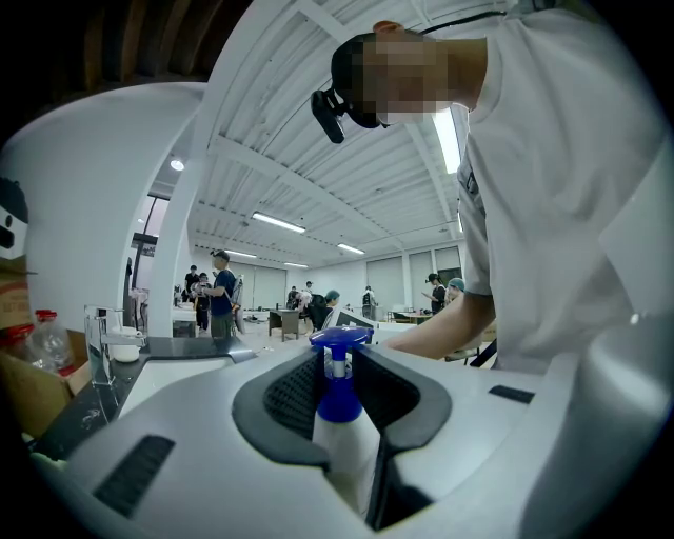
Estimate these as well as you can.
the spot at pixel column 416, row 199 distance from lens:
105.7 in
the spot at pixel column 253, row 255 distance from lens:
165.1 in
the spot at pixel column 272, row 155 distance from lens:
69.3 in
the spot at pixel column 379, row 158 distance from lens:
73.6 in
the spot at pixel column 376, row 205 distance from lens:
117.6 in
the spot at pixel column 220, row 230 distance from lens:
138.6 in
